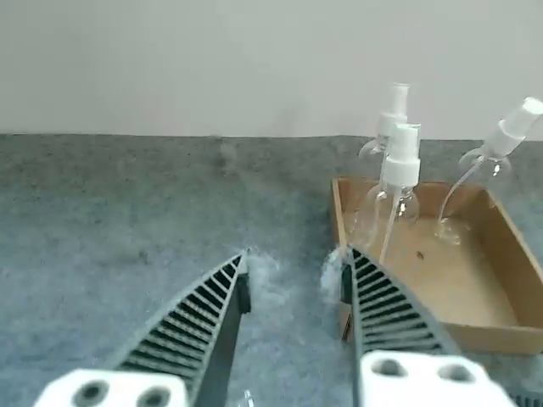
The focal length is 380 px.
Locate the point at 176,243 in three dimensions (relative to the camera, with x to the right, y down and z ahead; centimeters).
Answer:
(-8.6, 3.8, 34.9)

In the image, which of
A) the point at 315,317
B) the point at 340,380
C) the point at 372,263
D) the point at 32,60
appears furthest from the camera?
the point at 32,60

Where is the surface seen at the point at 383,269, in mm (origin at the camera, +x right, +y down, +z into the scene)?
(33, 20, 114)

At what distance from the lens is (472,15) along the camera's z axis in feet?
1.406

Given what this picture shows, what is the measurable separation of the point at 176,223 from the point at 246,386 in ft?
0.550

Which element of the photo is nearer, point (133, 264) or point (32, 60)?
point (133, 264)

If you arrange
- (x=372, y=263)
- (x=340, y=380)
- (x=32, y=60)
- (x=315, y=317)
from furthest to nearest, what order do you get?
(x=32, y=60) > (x=315, y=317) > (x=340, y=380) > (x=372, y=263)

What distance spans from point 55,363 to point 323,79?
0.387m

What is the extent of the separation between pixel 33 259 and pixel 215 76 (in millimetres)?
268

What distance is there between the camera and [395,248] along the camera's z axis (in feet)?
1.167

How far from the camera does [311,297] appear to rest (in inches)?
12.31

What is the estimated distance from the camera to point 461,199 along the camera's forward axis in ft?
1.237

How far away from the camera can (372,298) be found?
102 mm

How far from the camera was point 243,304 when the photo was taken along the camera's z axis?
122mm

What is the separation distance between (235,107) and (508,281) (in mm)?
339

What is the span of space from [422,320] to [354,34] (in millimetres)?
408

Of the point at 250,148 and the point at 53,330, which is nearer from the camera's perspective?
the point at 53,330

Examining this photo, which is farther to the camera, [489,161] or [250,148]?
[250,148]

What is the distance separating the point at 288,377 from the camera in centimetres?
26.4

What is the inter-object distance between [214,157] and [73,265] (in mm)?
192

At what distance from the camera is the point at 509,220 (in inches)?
13.25

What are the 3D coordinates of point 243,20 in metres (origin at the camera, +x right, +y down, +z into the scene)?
(-0.031, -0.196, 0.415)

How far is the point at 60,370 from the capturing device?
0.261 meters
